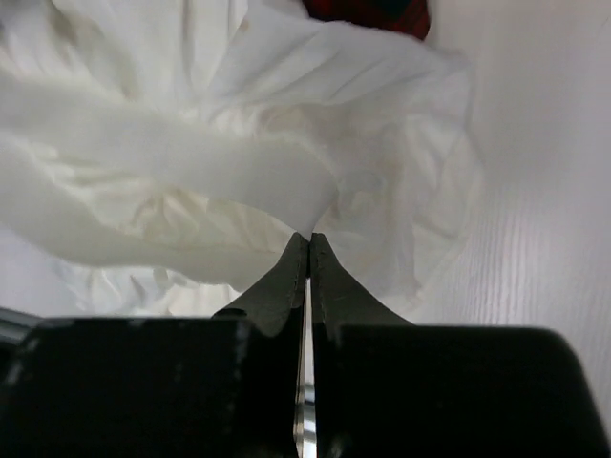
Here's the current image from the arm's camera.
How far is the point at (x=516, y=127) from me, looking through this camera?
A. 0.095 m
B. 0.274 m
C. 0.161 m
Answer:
B
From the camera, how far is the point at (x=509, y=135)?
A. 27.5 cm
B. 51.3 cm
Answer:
A
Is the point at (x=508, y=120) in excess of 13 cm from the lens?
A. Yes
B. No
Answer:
A
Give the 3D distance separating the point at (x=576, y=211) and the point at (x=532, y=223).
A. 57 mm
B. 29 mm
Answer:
B
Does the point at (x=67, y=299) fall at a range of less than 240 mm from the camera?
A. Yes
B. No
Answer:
B
